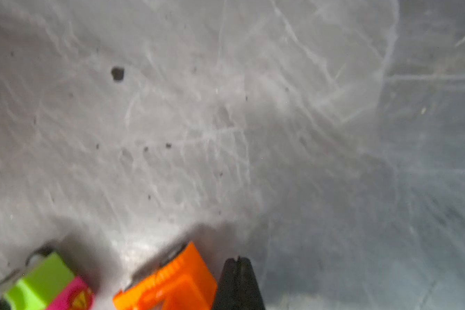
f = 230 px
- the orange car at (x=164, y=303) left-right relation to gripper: left
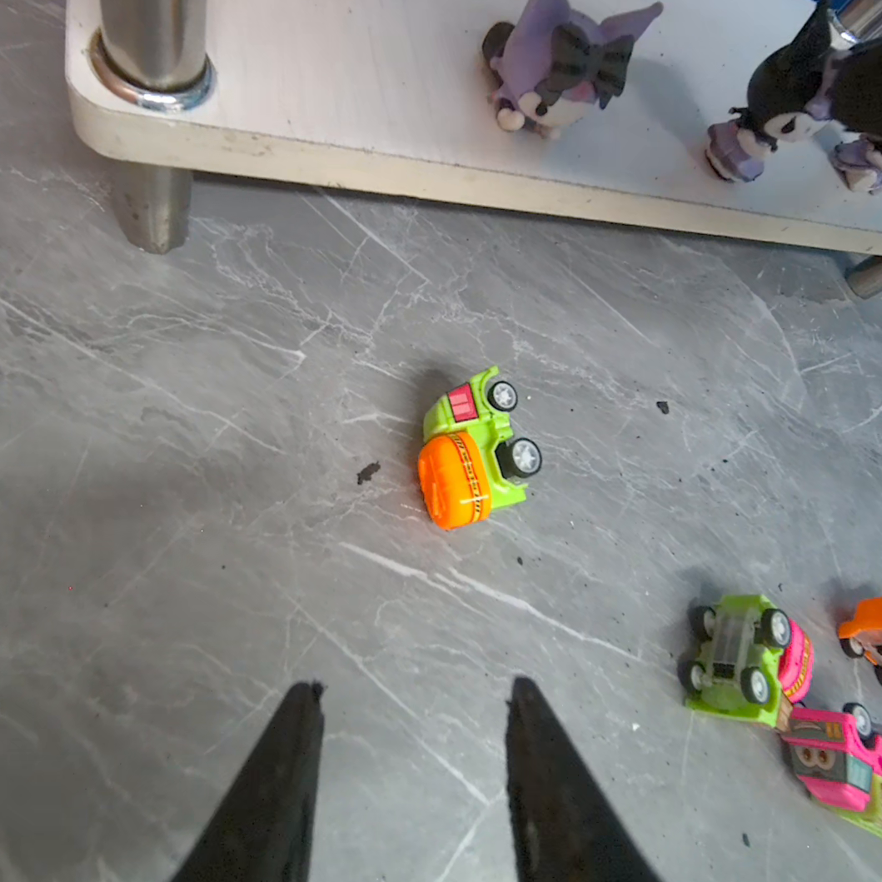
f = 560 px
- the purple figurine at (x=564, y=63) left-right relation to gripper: right
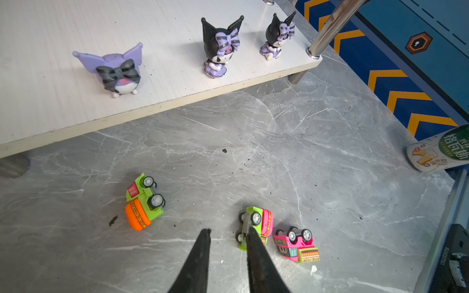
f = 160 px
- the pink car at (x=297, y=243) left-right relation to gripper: right
